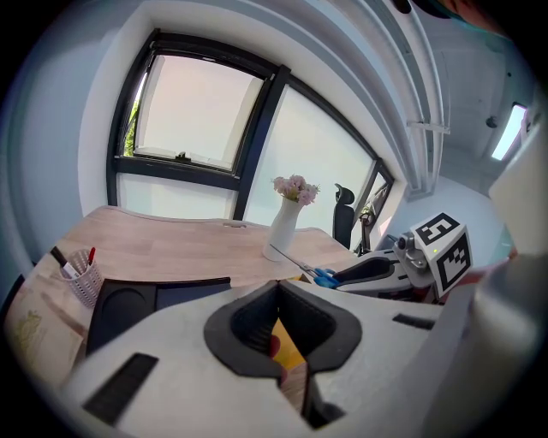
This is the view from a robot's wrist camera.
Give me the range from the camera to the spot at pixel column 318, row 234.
About 89.2 centimeters
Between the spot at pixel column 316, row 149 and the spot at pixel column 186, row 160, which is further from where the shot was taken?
The spot at pixel column 316, row 149
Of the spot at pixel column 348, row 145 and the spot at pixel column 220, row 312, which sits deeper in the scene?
The spot at pixel column 348, row 145
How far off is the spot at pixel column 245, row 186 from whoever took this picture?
About 86.9 centimeters
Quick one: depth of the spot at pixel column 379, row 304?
About 5.0 centimeters
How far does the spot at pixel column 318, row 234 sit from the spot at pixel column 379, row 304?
About 88.0 centimeters
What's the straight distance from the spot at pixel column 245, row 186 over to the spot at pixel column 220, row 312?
About 87.8 centimeters
